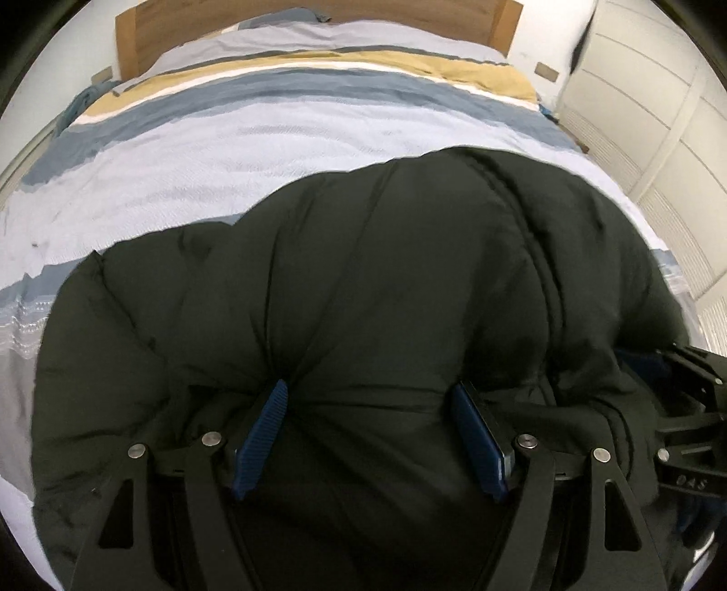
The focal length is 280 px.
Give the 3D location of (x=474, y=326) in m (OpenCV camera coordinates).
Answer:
(0.046, 0.007, 0.114)

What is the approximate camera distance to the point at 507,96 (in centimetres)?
66.5

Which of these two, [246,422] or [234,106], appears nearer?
[246,422]

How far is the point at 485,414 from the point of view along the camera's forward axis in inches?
3.41

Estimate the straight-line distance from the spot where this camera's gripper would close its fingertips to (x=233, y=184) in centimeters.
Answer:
23.3

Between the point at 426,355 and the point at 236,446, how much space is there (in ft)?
0.24

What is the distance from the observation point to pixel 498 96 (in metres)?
0.65

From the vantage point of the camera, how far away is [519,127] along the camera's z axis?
18.77 inches

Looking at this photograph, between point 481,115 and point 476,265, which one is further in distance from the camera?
point 481,115

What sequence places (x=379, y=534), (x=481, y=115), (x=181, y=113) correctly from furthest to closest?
(x=481, y=115) → (x=181, y=113) → (x=379, y=534)

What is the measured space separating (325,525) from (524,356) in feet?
0.35

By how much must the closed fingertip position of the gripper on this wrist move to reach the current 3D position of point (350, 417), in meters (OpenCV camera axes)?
(-0.006, 0.005, -0.031)

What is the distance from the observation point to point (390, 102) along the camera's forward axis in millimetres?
397

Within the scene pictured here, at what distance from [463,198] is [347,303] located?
76 mm

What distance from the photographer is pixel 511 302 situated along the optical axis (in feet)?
0.36

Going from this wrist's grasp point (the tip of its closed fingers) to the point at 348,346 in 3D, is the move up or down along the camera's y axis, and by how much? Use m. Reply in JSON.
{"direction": "up", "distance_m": 0.021}

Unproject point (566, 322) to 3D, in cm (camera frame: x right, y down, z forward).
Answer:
(9.5, 0.6, 10.9)

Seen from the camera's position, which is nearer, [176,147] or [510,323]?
[510,323]

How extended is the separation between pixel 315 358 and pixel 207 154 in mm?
314

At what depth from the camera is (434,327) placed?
107mm

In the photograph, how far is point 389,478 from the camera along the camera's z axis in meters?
0.08

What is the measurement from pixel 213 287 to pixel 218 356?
0.03 metres

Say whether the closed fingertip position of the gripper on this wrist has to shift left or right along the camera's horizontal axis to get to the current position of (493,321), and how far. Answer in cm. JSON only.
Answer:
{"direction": "right", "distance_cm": 5.5}

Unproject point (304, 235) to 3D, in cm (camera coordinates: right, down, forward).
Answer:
(-2.8, -3.3, 11.6)

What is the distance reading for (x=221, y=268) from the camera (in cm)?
11.4

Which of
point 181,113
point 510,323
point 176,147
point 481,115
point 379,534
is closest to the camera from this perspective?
point 379,534

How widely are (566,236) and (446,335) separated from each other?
0.09m
